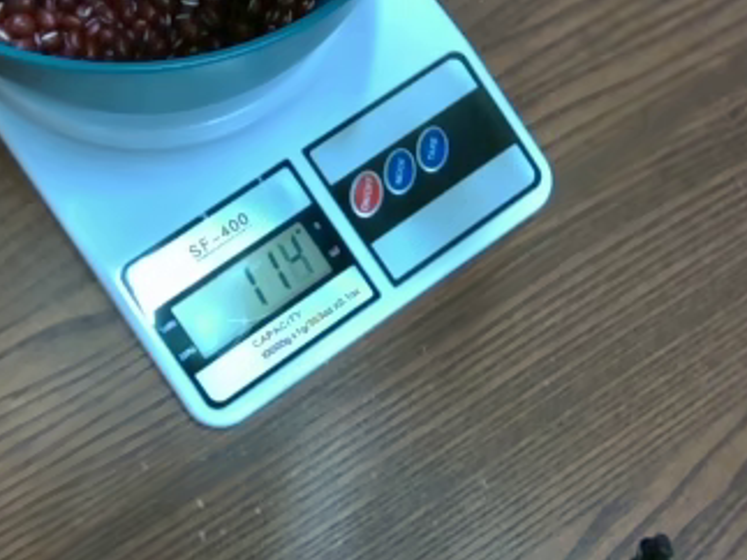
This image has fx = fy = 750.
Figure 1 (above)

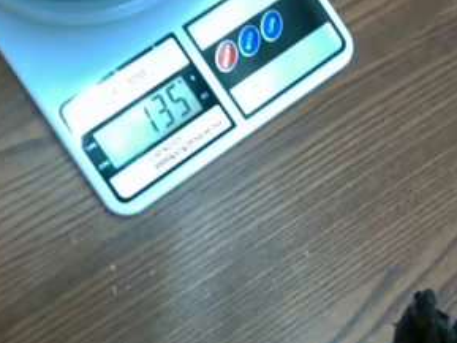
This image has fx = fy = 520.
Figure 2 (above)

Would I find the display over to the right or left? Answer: left
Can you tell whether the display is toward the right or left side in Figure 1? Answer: left
